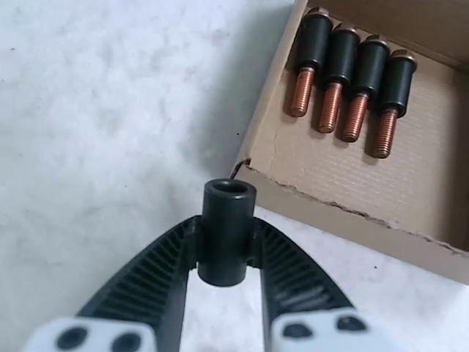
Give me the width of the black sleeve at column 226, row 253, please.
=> 2.2 cm or so.
